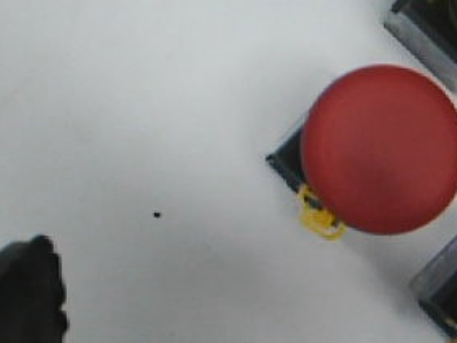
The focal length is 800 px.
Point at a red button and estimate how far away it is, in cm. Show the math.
Pixel: (383, 137)
Edge pixels: (325, 91), (443, 209)
Span in the image = sqrt((443 - 325)^2 + (209 - 91)^2) = 167 px
Real span: about 3.8 cm
Depth = focal length * real span / span in the image = 800 * 3.8 / 167 = 18.2 cm
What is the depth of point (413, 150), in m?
0.180
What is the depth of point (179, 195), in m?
0.248
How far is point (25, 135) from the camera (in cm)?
24.4
